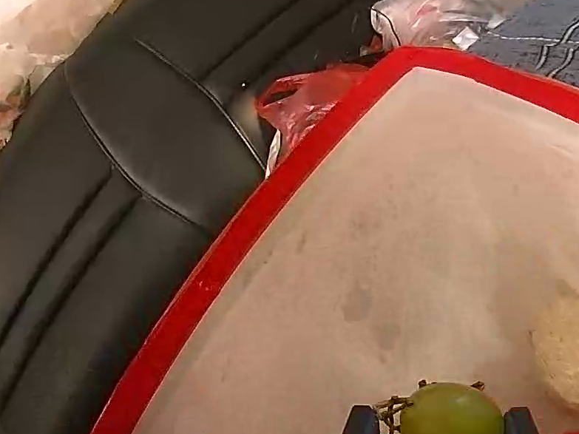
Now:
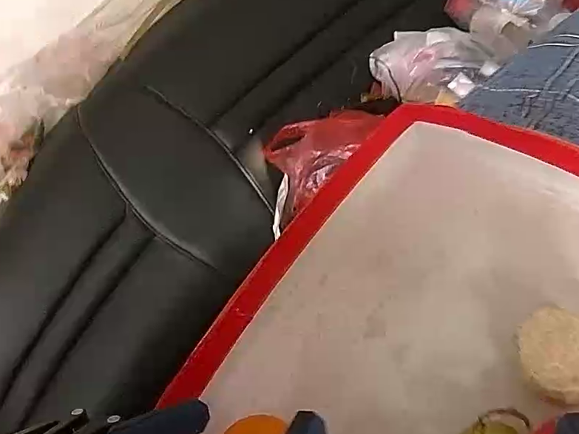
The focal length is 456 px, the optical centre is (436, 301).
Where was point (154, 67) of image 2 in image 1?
[144, 20]
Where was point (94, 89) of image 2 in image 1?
[81, 44]
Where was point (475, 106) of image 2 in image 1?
[483, 53]
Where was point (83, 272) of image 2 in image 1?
[67, 234]
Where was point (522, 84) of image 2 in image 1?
[537, 33]
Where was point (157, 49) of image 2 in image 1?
[147, 2]
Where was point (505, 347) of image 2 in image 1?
[513, 339]
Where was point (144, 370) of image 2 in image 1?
[130, 334]
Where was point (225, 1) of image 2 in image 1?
out of view
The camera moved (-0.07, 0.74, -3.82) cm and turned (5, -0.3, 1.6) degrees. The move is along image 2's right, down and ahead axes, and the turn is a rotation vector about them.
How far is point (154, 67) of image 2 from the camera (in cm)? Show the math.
Same point in image 1: (144, 20)
Lens distortion: too large to triangulate
Depth ≈ 64.4 cm
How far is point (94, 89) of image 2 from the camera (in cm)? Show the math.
Same point in image 1: (81, 44)
Lens distortion: too large to triangulate
Depth ≈ 62.2 cm
